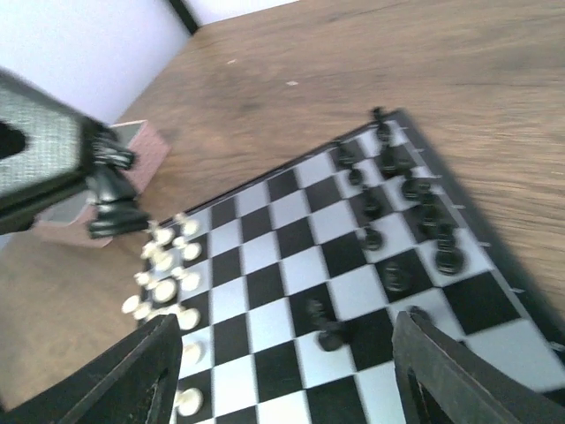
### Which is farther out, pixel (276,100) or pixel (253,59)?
Pixel (253,59) sits farther back.

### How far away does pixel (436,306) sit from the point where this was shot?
The camera is 0.200 metres from pixel (436,306).

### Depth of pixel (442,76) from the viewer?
Maybe 0.335 metres.

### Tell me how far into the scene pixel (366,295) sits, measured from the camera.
0.222 metres or so.

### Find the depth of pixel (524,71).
The camera is 0.293 metres from pixel (524,71).

